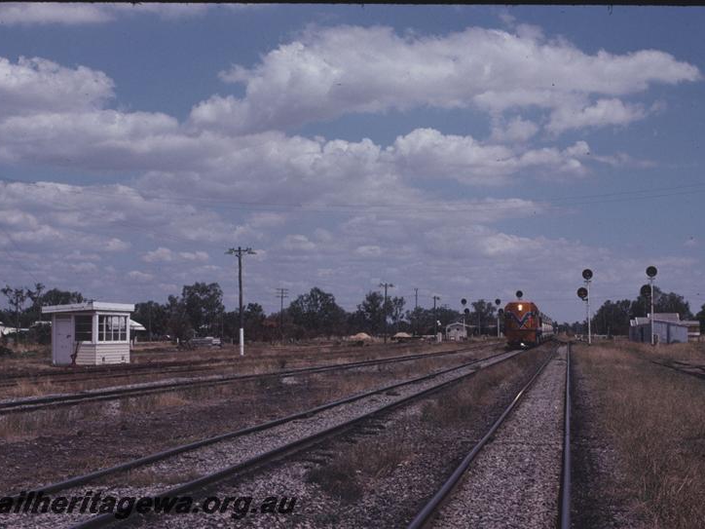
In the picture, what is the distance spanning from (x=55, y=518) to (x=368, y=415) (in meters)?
9.54

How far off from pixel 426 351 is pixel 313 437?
48.0 meters

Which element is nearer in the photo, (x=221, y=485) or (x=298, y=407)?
(x=221, y=485)

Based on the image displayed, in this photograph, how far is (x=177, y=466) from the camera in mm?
10806

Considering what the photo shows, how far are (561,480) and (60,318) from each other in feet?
108

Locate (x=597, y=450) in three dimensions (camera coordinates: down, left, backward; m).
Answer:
(3.13, -4.12, -12.52)

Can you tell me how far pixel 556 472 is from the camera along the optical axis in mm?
10689

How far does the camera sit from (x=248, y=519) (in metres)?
7.80

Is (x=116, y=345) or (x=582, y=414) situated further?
(x=116, y=345)

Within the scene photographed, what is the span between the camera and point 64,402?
61.3 feet

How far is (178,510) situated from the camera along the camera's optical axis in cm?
807

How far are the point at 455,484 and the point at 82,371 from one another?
25.3 m

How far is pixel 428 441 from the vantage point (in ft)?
44.6

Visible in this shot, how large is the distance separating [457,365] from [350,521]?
30.7 metres

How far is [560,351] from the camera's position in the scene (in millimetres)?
58189

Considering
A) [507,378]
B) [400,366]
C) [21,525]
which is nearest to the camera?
[21,525]

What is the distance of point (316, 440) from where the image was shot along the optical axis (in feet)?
43.5

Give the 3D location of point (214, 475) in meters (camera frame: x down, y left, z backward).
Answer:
(2.65, 1.72, -9.39)

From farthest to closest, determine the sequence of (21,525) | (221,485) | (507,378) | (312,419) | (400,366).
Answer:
(400,366) > (507,378) > (312,419) > (221,485) > (21,525)

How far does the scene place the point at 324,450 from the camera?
12368 mm

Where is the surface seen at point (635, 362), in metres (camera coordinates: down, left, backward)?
(4.94, -14.19, -37.28)

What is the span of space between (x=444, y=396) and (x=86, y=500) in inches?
518

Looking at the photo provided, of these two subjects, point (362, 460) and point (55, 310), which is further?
point (55, 310)
